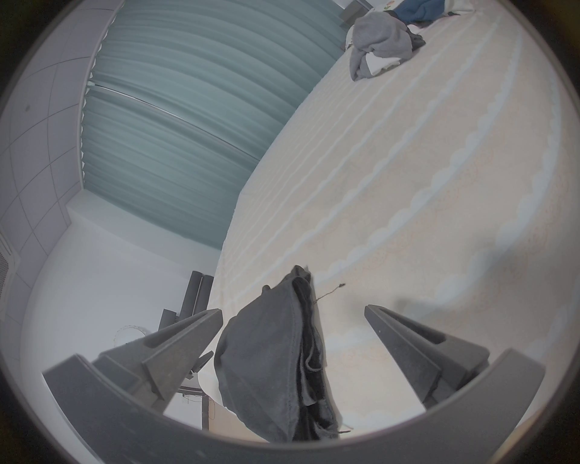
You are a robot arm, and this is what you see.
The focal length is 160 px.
Question: The spot at pixel 227,251: how much farther than the spot at pixel 316,363?
Answer: About 25.7 inches.

Question: I want the one farther from the camera, the spot at pixel 342,121 or the spot at pixel 194,147.
Answer: The spot at pixel 194,147.

Question: Please report the distance between the lens and the spot at pixel 364,206.
Answer: About 6.8 inches.

Question: Which is closest to the camera between the spot at pixel 410,336 and the spot at pixel 169,128?
Answer: The spot at pixel 410,336.

